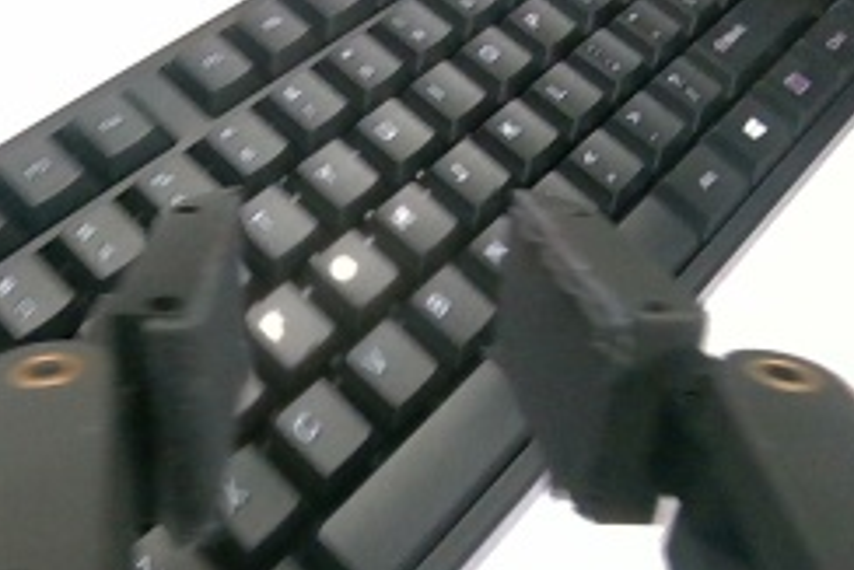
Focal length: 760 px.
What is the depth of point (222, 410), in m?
0.09
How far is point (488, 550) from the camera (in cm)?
15.3
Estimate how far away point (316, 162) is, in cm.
16.5
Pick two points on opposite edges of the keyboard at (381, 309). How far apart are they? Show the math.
True span: about 12.7 cm
Opposite edges: (211, 27), (504, 512)
Span in the image = sqrt((504 - 211)^2 + (512 - 27)^2) = 567 px
